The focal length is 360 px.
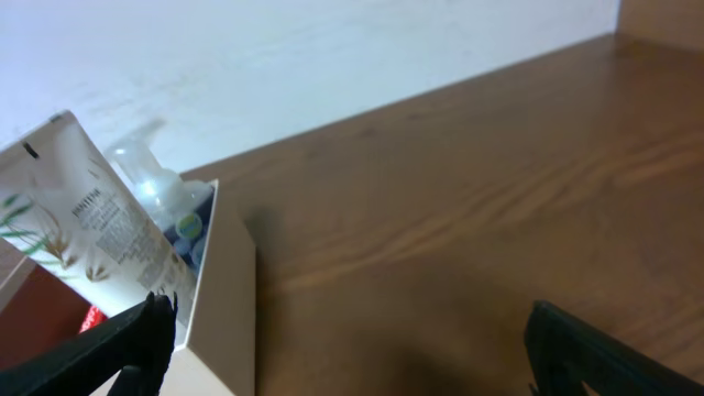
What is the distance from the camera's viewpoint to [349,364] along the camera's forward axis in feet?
0.852

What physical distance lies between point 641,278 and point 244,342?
0.971 feet

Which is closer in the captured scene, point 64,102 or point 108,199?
point 108,199

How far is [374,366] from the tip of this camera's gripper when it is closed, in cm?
18.2

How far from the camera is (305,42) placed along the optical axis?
0.524 metres

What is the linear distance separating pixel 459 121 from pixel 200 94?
0.387m

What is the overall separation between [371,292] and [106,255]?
0.196m

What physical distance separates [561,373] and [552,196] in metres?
0.299

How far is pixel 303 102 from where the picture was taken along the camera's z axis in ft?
1.891

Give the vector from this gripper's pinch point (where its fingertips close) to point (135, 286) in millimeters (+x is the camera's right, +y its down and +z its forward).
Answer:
(-124, 18, 112)

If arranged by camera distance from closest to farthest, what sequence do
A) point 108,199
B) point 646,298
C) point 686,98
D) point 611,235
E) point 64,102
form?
point 108,199
point 646,298
point 611,235
point 686,98
point 64,102

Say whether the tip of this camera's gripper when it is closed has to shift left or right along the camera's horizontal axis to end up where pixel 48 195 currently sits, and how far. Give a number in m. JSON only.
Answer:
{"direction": "left", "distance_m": 0.146}

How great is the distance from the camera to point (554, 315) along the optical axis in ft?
0.276

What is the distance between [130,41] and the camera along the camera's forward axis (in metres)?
0.489

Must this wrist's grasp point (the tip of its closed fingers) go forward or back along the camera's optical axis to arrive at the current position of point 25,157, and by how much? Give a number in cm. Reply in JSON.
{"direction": "forward", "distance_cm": 7.2}

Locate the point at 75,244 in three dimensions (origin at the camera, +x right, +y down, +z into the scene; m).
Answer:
(-0.139, 0.025, 0.179)

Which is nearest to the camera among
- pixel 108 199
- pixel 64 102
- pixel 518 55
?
pixel 108 199

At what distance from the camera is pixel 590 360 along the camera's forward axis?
2.82 inches

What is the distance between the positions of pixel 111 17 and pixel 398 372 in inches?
21.66

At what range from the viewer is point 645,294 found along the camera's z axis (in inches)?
9.55

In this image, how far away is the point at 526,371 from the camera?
8.84 inches

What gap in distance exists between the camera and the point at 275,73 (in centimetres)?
54.3

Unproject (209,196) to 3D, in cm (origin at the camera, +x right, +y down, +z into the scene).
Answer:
(-12.8, 0.0, 32.7)

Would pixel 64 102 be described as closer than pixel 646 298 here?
No

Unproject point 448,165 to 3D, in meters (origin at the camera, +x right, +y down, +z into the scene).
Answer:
(0.119, -0.037, 0.426)

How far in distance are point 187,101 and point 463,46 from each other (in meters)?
0.447

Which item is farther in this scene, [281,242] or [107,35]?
[107,35]
